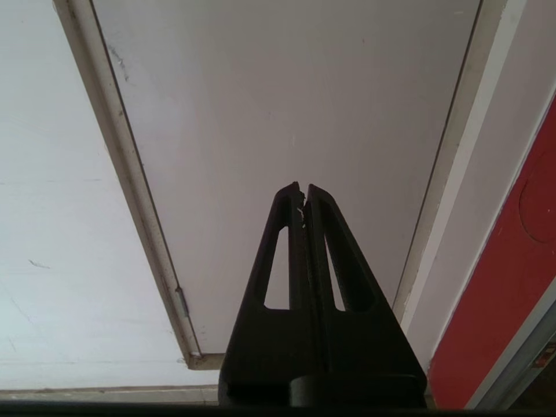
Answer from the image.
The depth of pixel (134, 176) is 26 inches.
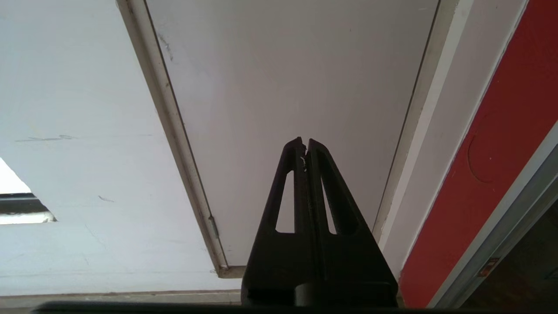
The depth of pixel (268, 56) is 22 inches.
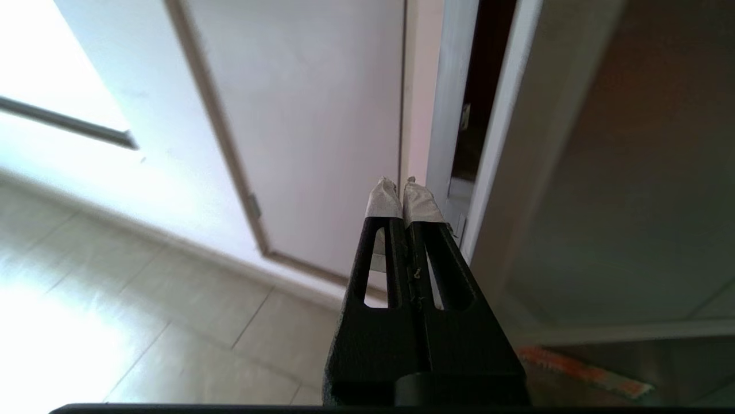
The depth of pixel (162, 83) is 38 inches.
